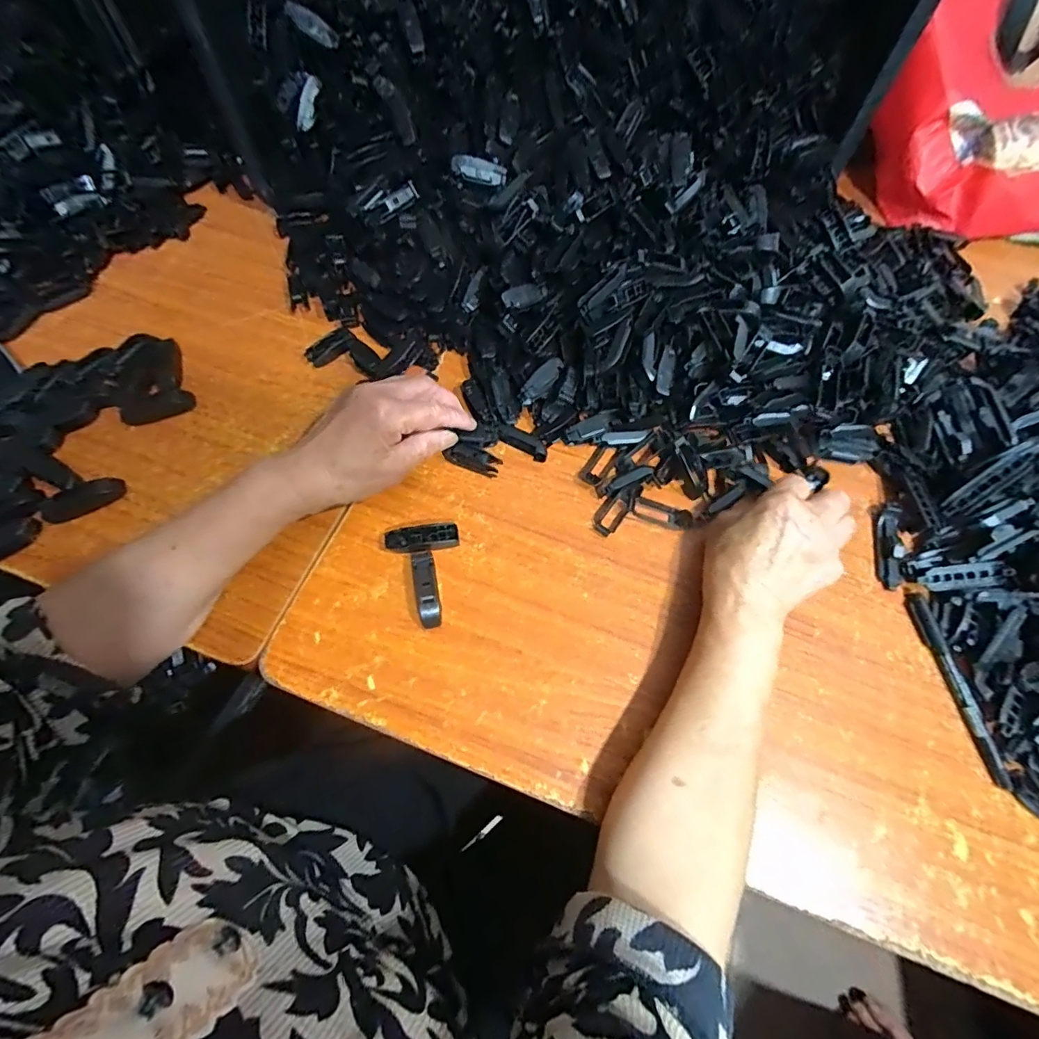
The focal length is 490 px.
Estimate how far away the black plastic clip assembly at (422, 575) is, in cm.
37.5
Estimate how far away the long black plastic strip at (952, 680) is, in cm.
36.8
